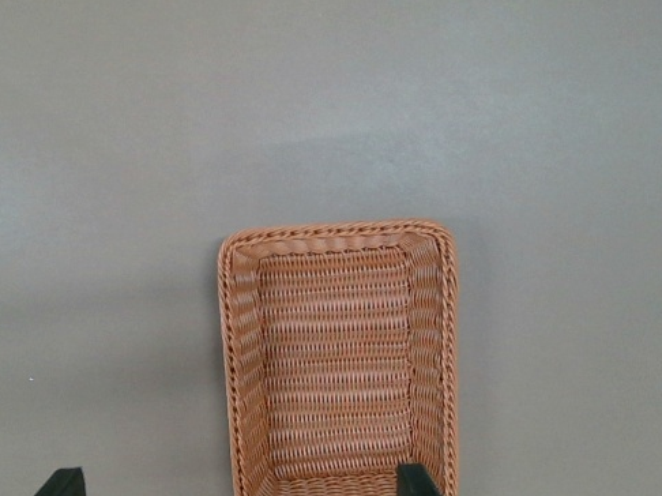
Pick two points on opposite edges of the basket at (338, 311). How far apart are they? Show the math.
Physical span ≈ 24.4 cm
Edge pixels: (227, 384), (455, 370)
Span in the image = √((455 - 227)² + (384 - 370)²) = 228 px
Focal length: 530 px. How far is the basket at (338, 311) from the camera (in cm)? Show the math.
Depth = focal length × physical span / span in the image = 530 × 24.4 / 228 = 56.7 cm
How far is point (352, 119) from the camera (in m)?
0.58
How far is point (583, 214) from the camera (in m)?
0.58
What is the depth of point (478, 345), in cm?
60.7
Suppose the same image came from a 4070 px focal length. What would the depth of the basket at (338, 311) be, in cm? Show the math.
Depth = focal length × physical span / span in the image = 4070 × 24.4 / 228 = 435.6 cm
